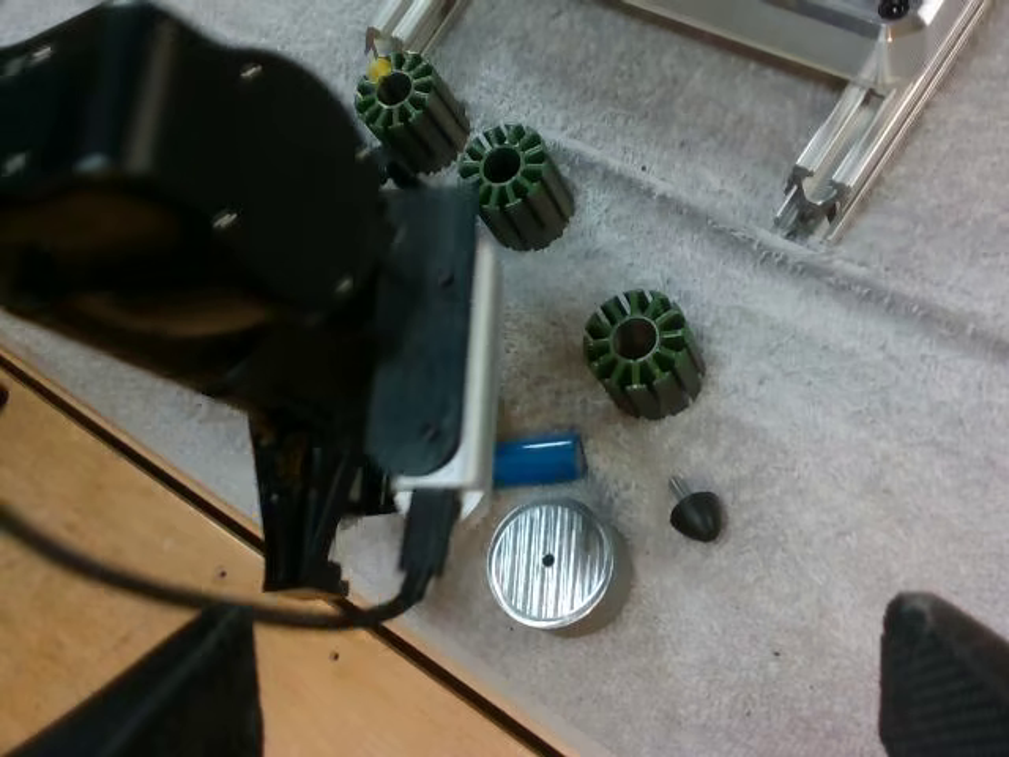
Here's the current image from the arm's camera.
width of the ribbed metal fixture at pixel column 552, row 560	0.047 m
